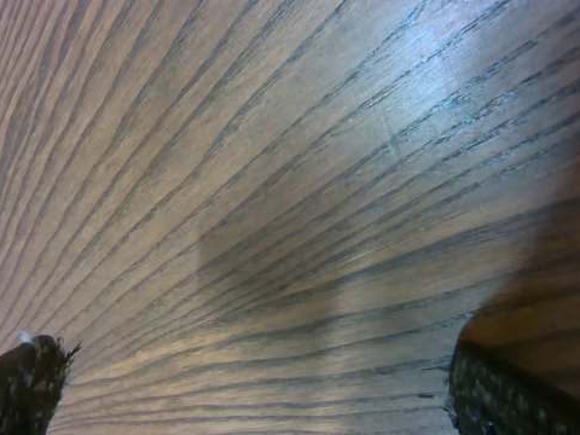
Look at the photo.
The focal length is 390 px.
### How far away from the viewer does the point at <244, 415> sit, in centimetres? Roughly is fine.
about 15 cm

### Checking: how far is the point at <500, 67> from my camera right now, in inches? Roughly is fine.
about 3 in

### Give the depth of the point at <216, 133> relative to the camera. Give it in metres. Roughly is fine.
about 0.11 m

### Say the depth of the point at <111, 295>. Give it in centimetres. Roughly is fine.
about 17 cm

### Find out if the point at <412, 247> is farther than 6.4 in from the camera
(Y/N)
N

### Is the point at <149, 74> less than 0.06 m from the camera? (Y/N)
N

